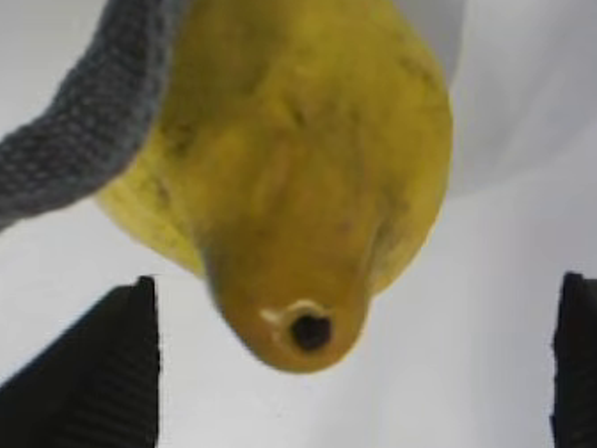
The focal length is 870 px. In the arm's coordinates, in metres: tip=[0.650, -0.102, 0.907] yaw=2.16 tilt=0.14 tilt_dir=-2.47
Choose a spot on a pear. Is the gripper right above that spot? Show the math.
Pear: at (294, 155)
Where the gripper would land: (352, 340)
Offset right in the image ≈ -0.008 m
Offset up in the image ≈ 0.022 m
Image right, in the arm's axes = (cos(yaw), sin(yaw)) = (cos(2.16), sin(2.16)) = (-0.556, 0.831)
Image up, in the arm's axes = (-sin(yaw), cos(yaw)) = (-0.831, -0.556)
Move = offset right × image right + offset up × image up = -0.008 × (-0.556, 0.831) + 0.022 × (-0.831, -0.556) = (-0.014, -0.019) m
New position = tip + move = (0.650, -0.102) + (-0.014, -0.019) = (0.636, -0.121) m
Distance to move = √((-0.014)² + (-0.019)²) = 0.024 m
Lined up (within 0.02 m)? 0.024 ≥ 0.02, so no
